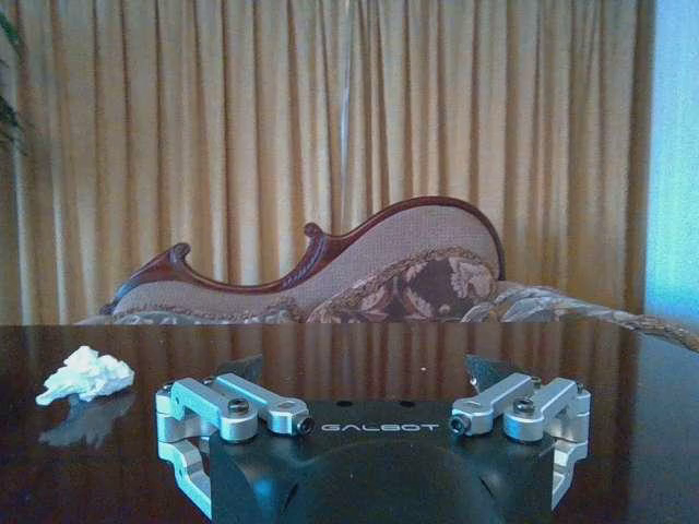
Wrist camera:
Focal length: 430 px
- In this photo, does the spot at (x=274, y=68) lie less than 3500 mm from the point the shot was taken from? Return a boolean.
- true
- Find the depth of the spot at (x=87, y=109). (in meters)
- 2.254 m
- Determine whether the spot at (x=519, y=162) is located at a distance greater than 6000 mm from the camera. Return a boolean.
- false
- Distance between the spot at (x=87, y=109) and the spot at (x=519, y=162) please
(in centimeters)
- 233.4 cm
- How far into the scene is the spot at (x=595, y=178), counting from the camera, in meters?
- 2.343 m
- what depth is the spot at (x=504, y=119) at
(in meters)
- 2.293 m
